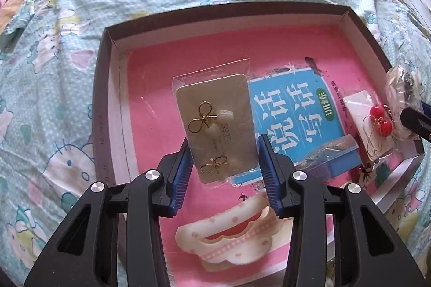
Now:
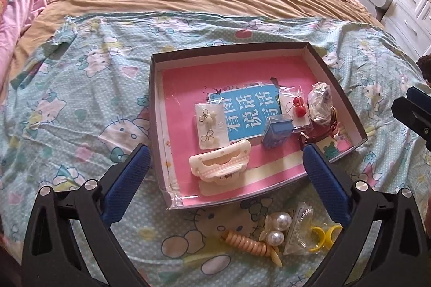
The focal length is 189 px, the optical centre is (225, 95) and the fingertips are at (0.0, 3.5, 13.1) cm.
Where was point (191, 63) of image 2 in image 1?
[174, 36]
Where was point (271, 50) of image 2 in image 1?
[298, 14]
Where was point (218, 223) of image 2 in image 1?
out of view
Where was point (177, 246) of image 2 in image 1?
out of view
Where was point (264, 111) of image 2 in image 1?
[302, 119]
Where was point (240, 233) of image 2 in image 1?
out of view
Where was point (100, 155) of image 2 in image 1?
[50, 202]
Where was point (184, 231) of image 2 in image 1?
out of view
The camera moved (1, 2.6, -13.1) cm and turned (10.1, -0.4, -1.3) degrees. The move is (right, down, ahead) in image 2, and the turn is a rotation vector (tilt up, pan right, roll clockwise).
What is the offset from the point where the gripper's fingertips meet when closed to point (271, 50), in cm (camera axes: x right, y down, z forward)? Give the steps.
In image 1: (298, 14)
Lens distortion: too large to triangulate
Estimated depth ≈ 34.3 cm
Right of the camera ≈ 8.7 cm
Down from the camera ≈ -8.5 cm
Offset = (right, down, depth) - fingertips = (8.7, -8.5, 34.3) - (0.0, 3.5, 13.1) = (8.7, -12.0, 21.2) cm
Between the fingers? no
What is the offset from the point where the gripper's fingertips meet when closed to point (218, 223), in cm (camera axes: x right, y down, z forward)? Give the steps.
In image 1: out of view, so can't triangulate
Estimated depth ≈ 18.2 cm
Right of the camera ≈ -0.8 cm
Down from the camera ≈ 15.0 cm
Offset = (right, down, depth) - fingertips = (-0.8, 15.0, 18.2) - (0.0, 3.5, 13.1) = (-0.8, 11.5, 5.1) cm
Between the fingers? no
